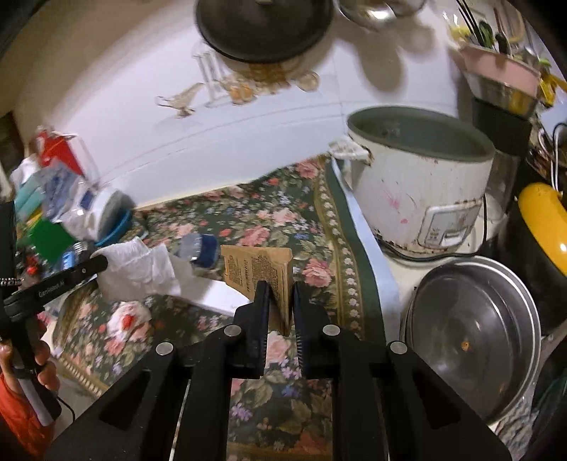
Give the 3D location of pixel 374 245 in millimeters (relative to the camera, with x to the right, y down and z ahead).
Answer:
(144, 16, 303)

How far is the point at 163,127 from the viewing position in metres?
0.428

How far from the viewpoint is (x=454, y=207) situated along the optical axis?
0.719 feet

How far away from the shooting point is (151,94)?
1.188 feet

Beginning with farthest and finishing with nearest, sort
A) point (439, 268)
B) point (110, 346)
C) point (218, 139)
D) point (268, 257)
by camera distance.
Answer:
point (218, 139), point (110, 346), point (439, 268), point (268, 257)

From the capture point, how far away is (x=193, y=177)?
1.761 ft

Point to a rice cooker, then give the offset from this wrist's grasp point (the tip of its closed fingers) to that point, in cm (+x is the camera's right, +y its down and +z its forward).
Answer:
[422, 199], offset (17.8, -8.1, 9.7)

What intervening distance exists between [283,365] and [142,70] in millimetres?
632

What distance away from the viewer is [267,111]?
406 mm

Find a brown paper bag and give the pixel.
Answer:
(260, 273)

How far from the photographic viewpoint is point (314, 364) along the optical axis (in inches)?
2.45

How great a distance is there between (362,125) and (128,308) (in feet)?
1.758

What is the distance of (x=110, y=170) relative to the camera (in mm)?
514

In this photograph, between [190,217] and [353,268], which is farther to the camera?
[190,217]

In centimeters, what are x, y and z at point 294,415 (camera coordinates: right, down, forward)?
(1.9, 21.8, 19.5)

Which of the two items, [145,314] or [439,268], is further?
[145,314]

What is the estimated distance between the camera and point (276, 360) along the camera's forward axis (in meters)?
0.254

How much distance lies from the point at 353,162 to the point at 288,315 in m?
0.260

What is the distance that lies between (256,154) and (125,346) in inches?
19.75
